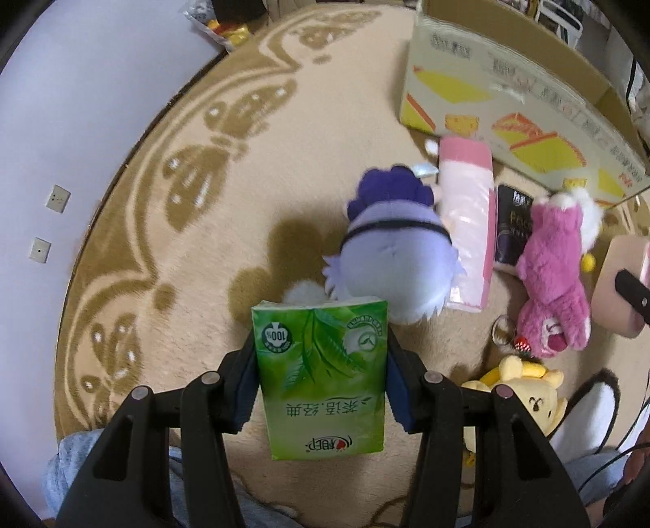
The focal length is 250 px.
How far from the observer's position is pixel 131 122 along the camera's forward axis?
660 millimetres

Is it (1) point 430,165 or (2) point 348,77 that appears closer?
(1) point 430,165

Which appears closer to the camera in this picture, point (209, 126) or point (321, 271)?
point (321, 271)

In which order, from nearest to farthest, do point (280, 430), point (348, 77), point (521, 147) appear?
point (280, 430) → point (521, 147) → point (348, 77)

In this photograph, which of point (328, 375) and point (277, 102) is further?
point (277, 102)

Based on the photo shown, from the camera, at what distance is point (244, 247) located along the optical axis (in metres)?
0.185

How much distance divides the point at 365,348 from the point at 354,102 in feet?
0.731

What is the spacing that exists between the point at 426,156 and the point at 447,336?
147 millimetres

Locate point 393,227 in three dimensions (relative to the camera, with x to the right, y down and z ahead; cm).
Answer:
(4.1, -2.1, 13.6)

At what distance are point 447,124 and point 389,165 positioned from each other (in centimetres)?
7.1

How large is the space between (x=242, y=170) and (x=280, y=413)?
0.624 feet

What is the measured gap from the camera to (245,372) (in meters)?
0.080

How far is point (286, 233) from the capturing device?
185 mm

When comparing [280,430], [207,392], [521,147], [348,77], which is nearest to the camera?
[207,392]

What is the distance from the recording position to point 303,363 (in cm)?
8.8

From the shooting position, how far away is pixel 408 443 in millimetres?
145

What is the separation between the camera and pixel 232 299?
17.8 cm

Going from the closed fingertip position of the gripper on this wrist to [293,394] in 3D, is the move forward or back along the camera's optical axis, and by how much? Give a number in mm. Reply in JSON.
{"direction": "back", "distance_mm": 43}

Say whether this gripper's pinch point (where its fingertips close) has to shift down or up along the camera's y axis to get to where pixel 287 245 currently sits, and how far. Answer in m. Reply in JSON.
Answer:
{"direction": "up", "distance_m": 0.050}

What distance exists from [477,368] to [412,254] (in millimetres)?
111

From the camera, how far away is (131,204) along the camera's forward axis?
0.736ft

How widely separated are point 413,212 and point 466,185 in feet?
0.246

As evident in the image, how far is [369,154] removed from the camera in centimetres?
19.2

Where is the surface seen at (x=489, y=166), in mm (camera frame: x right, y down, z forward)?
(141, -83, 164)

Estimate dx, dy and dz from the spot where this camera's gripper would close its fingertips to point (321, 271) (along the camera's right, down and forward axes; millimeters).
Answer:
(0, -30, 46)

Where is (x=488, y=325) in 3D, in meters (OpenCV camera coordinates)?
(0.128, 0.046, 0.157)

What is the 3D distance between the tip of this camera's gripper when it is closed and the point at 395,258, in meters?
0.057
